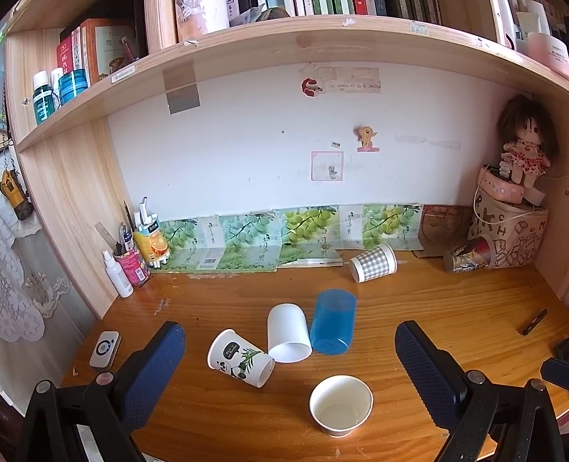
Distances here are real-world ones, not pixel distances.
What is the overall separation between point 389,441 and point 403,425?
0.101 feet

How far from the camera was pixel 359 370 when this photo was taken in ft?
1.114

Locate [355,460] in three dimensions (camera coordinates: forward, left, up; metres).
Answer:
(0.216, -0.091, -0.289)

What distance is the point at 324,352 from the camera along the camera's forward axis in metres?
0.367

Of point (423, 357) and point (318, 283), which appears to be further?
point (318, 283)

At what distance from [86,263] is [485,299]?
35.07 inches

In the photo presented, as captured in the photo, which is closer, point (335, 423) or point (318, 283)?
point (335, 423)

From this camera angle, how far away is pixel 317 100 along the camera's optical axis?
0.482 m

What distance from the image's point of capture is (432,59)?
297 millimetres

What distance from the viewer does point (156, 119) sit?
0.525m

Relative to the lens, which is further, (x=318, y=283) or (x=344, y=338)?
(x=318, y=283)

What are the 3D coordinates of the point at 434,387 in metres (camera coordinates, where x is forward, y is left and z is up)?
(0.065, -0.052, -0.053)

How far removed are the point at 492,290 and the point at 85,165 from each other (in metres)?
0.981

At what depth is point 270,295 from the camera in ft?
1.690

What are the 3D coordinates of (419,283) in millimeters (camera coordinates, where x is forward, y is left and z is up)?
(481, -286, -106)

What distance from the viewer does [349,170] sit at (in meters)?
0.553

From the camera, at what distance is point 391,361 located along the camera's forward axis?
0.342 m

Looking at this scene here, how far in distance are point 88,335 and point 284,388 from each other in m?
0.483

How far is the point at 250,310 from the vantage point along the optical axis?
48.3cm

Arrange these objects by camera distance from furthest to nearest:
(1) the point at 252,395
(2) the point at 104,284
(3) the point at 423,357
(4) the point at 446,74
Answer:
(2) the point at 104,284
(4) the point at 446,74
(1) the point at 252,395
(3) the point at 423,357

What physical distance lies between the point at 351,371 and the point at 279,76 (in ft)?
1.843

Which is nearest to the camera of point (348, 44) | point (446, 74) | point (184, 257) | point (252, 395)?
point (348, 44)

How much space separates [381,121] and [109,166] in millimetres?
673
